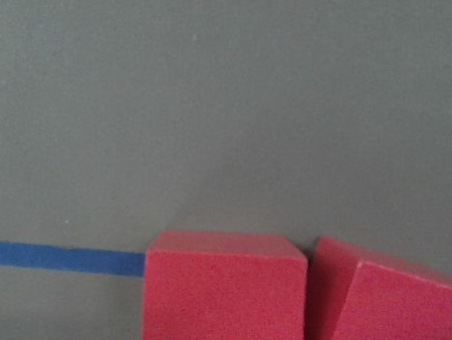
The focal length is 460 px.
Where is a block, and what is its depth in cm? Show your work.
Position in the image: (223, 301)
Endpoints: (143, 320), (303, 326)
Apparent size = sqrt((303 - 143)^2 + (326 - 320)^2) = 160 px
Real size ≈ 4.9 cm
Distance = focal length * real size / apparent size = 460 * 4.9 / 160 = 14.1 cm
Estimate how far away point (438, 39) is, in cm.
18.8
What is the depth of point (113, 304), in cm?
19.4
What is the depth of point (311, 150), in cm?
19.0
